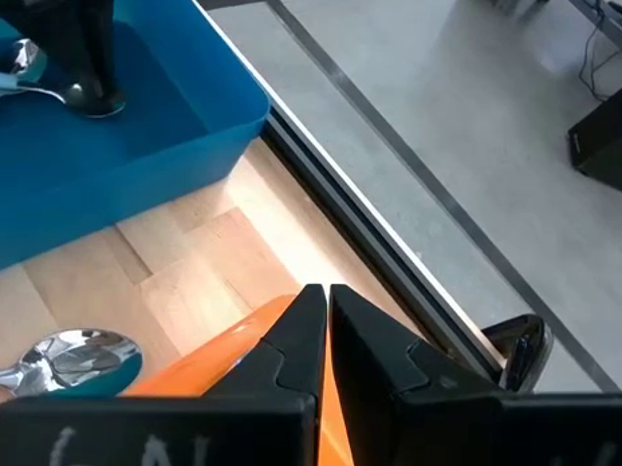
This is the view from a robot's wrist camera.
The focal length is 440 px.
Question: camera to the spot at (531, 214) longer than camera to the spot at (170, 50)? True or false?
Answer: true

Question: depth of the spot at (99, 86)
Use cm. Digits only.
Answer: 28.1

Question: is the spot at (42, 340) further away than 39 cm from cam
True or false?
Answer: false

